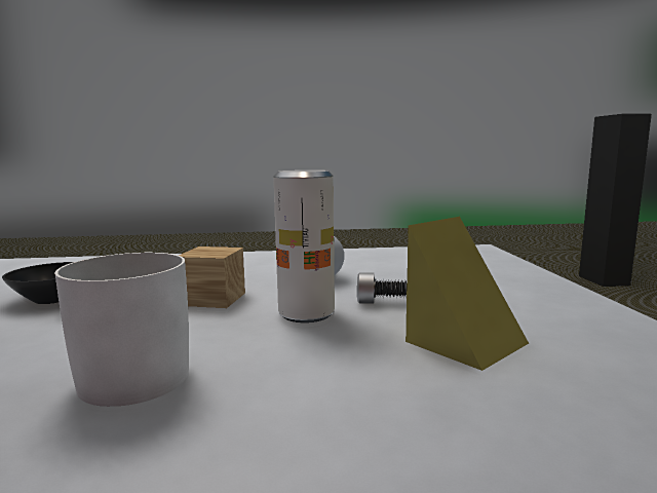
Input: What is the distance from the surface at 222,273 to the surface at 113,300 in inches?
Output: 7
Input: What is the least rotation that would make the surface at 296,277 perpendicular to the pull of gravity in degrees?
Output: 90
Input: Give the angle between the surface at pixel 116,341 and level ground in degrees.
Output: 88
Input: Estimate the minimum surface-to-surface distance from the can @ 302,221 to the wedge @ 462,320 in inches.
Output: 3
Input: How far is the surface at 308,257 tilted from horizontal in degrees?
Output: 90
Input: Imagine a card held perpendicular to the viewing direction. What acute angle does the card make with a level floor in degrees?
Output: 78
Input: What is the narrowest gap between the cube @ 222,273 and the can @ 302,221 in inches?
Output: 2
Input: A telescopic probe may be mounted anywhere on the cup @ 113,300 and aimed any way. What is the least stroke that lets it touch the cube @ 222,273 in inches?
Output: 4
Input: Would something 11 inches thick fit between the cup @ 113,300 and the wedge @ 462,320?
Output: No
